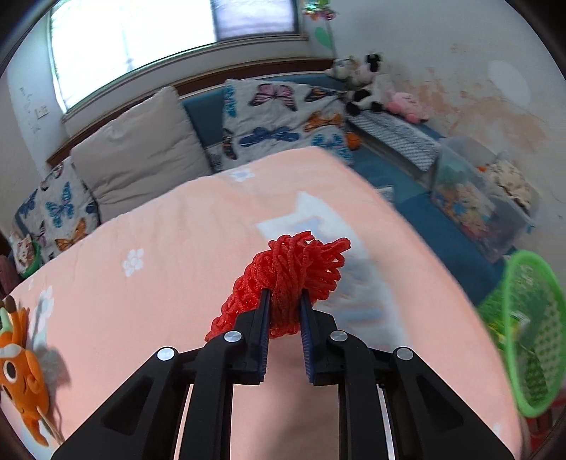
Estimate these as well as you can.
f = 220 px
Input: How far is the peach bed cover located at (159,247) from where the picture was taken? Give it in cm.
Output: About 25.7 centimetres.
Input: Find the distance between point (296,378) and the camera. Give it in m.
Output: Looks like 0.155 metres.
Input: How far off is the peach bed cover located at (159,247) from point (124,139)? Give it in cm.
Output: Around 76.6 centimetres, point to point.
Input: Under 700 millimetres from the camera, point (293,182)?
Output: yes
